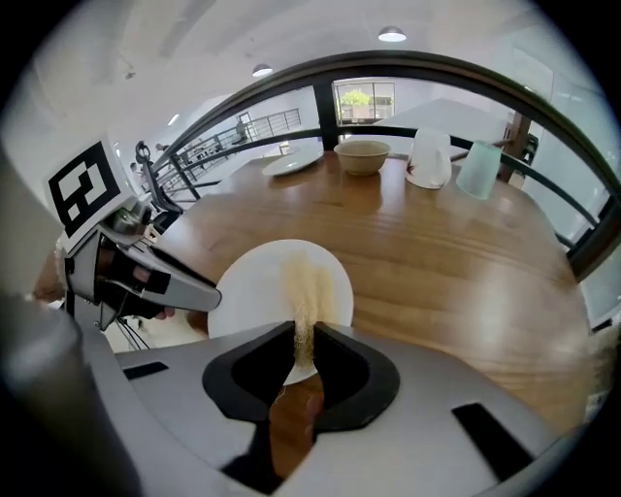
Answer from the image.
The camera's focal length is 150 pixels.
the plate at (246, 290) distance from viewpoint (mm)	154
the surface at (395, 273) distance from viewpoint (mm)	139
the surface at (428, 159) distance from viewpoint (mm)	184
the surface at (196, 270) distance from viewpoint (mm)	201
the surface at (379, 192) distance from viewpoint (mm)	228
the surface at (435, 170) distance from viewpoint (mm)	184
